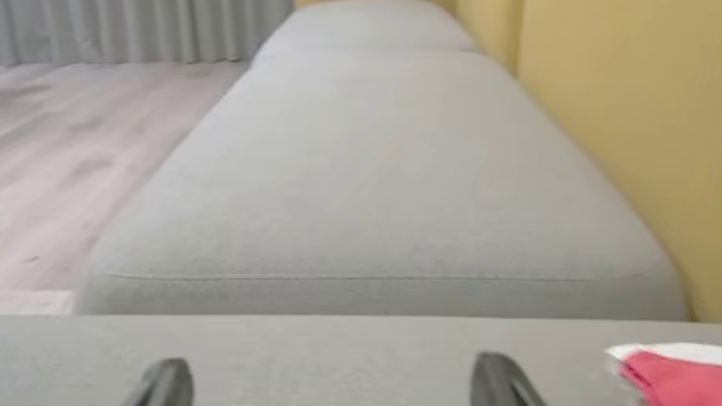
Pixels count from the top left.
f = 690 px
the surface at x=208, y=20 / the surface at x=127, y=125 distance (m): 1.379
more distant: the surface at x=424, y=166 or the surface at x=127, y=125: surface at x=127, y=125
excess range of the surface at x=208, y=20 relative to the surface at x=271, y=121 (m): 2.718
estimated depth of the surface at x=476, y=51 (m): 1.637
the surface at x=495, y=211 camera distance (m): 0.653
